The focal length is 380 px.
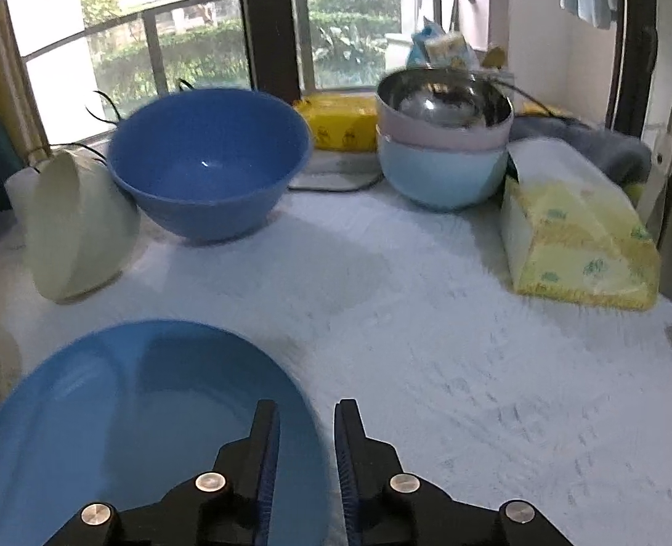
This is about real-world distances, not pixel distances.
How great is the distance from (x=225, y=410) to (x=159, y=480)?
0.161 ft

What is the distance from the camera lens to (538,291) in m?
0.230

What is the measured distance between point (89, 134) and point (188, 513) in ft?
7.270

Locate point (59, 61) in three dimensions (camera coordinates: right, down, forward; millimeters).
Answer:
(-1365, -1144, 1330)

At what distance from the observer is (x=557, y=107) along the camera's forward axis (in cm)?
196.8

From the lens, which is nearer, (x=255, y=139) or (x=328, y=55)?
(x=255, y=139)

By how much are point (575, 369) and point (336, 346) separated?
0.473 feet

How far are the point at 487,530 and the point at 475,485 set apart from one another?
9.3cm

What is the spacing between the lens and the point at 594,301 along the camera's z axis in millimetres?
222

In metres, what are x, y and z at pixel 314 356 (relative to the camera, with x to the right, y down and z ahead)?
(-0.012, 0.046, 0.207)

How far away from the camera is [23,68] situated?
326 millimetres

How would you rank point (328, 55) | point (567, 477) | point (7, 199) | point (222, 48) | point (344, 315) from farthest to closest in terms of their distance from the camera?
point (328, 55) → point (222, 48) → point (7, 199) → point (344, 315) → point (567, 477)

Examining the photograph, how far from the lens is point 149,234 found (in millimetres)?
329

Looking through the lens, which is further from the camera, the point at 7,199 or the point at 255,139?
the point at 7,199

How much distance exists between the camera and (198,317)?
0.237m

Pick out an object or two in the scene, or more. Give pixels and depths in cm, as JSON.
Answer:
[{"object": "smooth round blue plate", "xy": [138, 463], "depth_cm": 15.0}]

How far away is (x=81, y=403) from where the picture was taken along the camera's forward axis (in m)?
0.171

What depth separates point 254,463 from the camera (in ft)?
0.269
